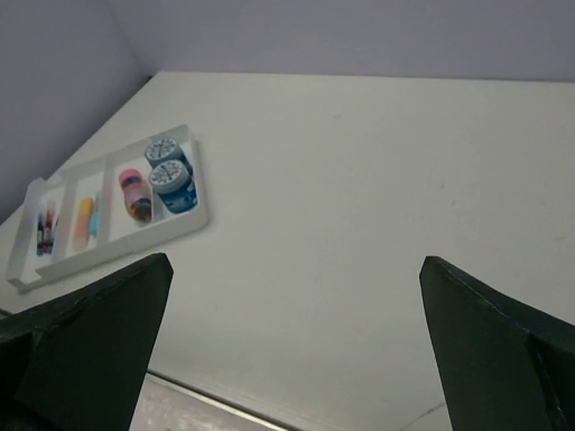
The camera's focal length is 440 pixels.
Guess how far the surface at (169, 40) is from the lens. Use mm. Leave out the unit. 1103
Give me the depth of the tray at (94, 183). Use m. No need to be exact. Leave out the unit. 0.91
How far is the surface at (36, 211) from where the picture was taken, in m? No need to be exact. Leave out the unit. 0.89
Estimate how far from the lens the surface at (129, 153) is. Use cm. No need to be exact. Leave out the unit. 92
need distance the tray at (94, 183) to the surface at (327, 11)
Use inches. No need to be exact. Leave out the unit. 23
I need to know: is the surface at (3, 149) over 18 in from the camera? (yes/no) yes
